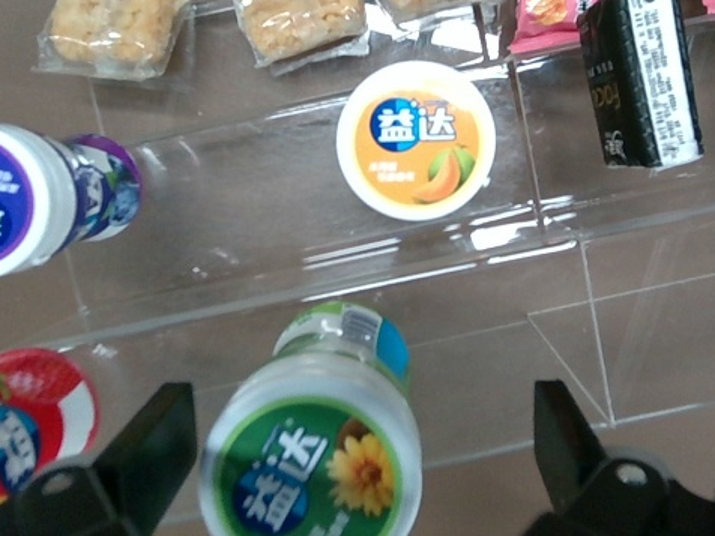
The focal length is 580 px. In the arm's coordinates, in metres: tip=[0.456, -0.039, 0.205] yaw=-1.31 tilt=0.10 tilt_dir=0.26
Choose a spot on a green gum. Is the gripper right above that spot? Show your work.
Green gum: pixel (314, 454)
Going straight down, the gripper lands at: (369, 387)
Gap right in the picture ≈ -0.012 m
Gap up in the picture ≈ -0.009 m
Picture right, in the arm's axes = (cos(yaw), sin(yaw)) = (cos(-1.31), sin(-1.31)) = (0.258, -0.966)
Picture up, in the arm's axes = (-sin(yaw), cos(yaw)) = (0.966, 0.258)
Move = gap right × picture right + gap up × picture up = -0.012 × (0.258, -0.966) + (-0.009) × (0.966, 0.258) = (-0.012, 0.009) m
Target = tip + move = (0.456, -0.039) + (-0.012, 0.009) = (0.444, -0.030) m
Distance to move = √((-0.012)² + 0.009²) = 0.015 m
Lined up (within 0.02 m)? 0.015 < 0.02, so yes
